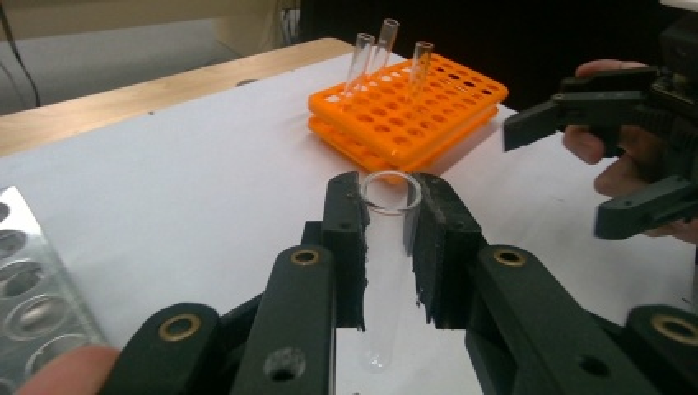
pixel [544, 231] distance from lens: 34 cm
pixel [331, 96] distance from lens: 36 cm
pixel [631, 78] distance from lens: 23 cm
pixel [41, 282] distance from lens: 15 cm
pixel [400, 76] distance from lens: 42 cm
